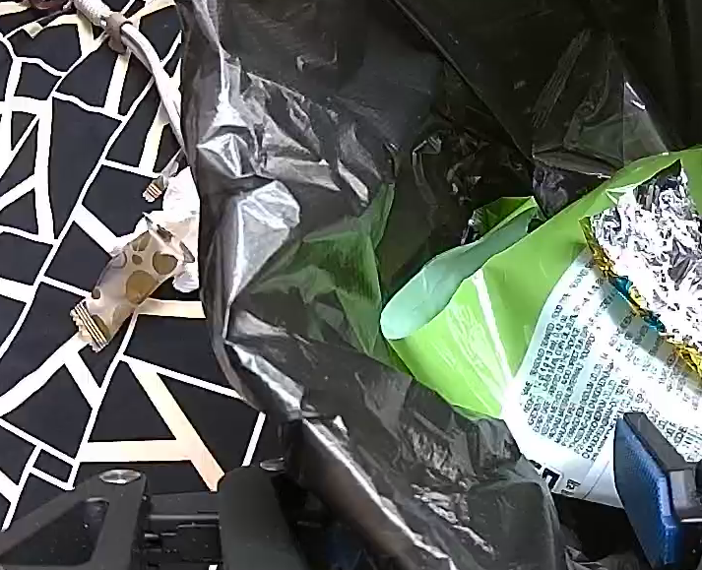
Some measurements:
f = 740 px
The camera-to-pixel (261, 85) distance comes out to 135 mm.
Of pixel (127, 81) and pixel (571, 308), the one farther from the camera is pixel (127, 81).
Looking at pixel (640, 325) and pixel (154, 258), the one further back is pixel (154, 258).
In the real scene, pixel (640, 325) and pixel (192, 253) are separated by 220 mm, point to point.
